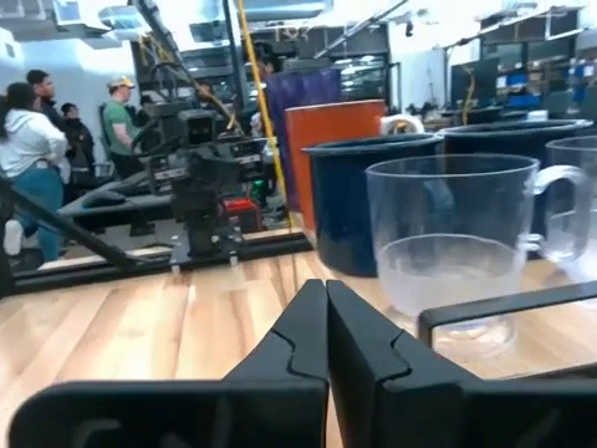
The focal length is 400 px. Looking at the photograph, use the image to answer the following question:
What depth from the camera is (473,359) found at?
17.6cm

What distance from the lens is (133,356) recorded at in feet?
1.59

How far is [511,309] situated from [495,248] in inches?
1.10

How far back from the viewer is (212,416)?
0.04 meters

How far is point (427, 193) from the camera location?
0.17 meters

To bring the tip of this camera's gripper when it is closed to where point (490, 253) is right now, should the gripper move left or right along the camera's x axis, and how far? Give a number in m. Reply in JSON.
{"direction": "right", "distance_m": 0.073}

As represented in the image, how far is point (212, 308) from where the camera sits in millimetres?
592

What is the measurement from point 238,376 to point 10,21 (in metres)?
5.73

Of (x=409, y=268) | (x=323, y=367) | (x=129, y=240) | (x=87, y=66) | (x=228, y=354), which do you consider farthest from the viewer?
(x=87, y=66)

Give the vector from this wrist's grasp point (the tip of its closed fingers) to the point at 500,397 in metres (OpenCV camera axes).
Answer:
(0.008, -0.003, -0.073)

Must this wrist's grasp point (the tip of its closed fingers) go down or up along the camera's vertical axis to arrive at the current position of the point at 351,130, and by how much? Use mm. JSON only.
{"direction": "up", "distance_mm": 102}

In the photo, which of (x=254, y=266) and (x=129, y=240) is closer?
(x=254, y=266)

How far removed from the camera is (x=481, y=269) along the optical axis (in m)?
0.17

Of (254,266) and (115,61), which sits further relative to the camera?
(115,61)

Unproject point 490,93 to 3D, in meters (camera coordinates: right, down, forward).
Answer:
(1.936, -1.310, 4.069)

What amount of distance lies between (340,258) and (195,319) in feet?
1.11

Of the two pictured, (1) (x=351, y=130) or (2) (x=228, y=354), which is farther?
(2) (x=228, y=354)

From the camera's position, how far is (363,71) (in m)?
4.78

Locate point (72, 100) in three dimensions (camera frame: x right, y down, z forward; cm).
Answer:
(-239.8, -131.4, 424.3)

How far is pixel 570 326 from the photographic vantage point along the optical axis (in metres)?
0.19

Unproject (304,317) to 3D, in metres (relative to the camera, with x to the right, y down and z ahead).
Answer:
(0.001, 0.019, 0.081)

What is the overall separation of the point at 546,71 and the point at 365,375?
5.43 m

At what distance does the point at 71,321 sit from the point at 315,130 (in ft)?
1.56

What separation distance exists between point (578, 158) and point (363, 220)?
0.408 feet

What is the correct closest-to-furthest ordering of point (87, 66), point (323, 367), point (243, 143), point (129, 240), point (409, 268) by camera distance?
point (323, 367), point (409, 268), point (243, 143), point (129, 240), point (87, 66)

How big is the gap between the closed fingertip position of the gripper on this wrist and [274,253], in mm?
685

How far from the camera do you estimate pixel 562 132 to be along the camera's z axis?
0.841ft
